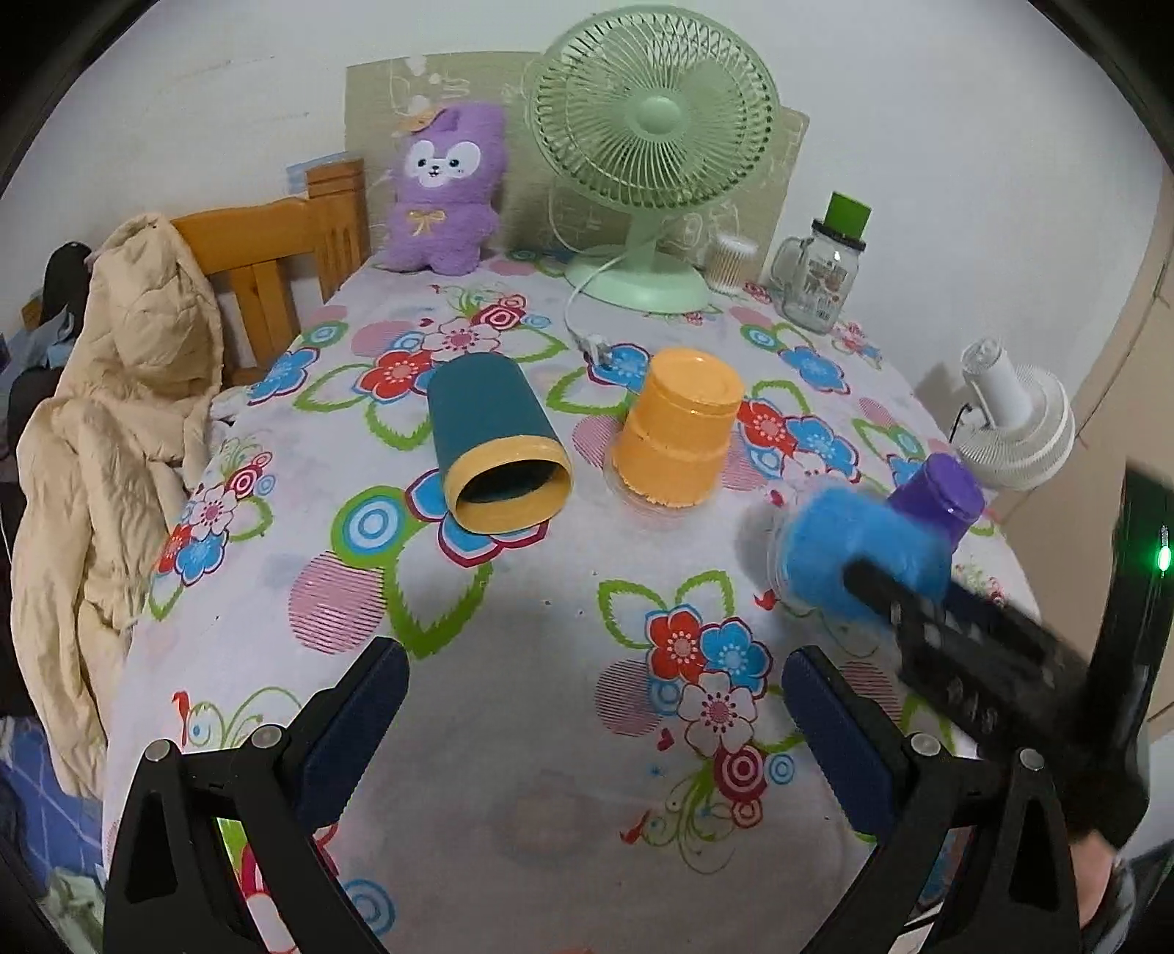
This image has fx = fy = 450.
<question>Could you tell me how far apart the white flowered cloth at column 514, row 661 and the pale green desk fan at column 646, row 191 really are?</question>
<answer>0.388 metres</answer>
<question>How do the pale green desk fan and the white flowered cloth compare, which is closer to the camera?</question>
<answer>the white flowered cloth</answer>
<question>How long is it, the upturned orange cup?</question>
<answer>0.093 metres</answer>
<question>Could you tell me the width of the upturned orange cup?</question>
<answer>0.059 metres</answer>
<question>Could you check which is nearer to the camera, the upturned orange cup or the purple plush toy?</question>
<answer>the upturned orange cup</answer>
